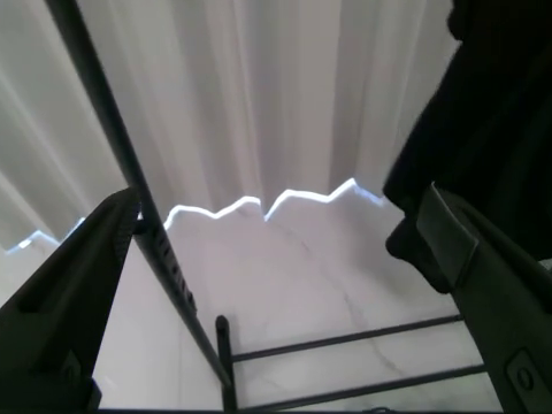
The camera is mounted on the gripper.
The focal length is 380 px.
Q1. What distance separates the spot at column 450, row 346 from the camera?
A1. 41.2 in

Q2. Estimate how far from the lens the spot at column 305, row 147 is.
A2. 46.8 in

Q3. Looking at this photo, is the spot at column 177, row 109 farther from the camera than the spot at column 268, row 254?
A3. No

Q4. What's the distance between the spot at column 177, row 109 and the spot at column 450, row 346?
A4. 38.8 in

